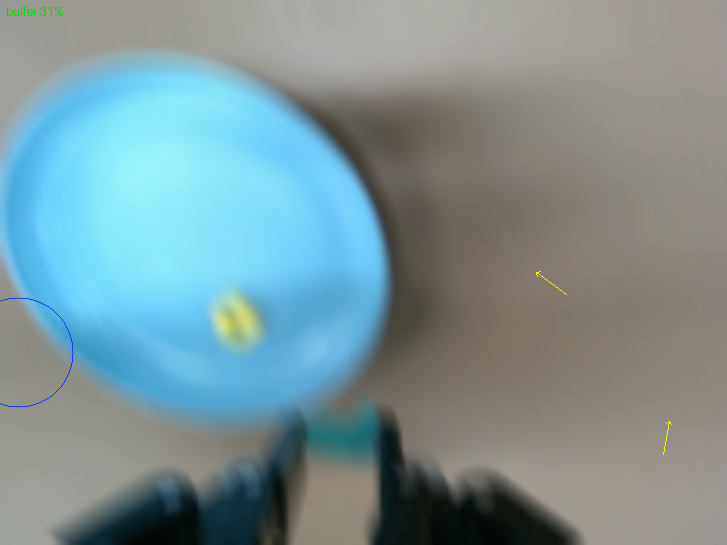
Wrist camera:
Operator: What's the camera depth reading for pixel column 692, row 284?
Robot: 23.7 cm.
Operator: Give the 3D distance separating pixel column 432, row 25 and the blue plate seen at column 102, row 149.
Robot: 16.9 cm.
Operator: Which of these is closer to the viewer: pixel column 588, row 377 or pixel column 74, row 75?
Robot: Pixel column 74, row 75.
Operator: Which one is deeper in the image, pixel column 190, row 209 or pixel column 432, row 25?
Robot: Pixel column 190, row 209.
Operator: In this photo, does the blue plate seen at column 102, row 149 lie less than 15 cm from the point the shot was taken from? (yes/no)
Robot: No.
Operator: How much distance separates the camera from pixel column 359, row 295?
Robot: 23.5 cm.
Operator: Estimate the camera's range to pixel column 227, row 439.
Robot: 30.7 cm.
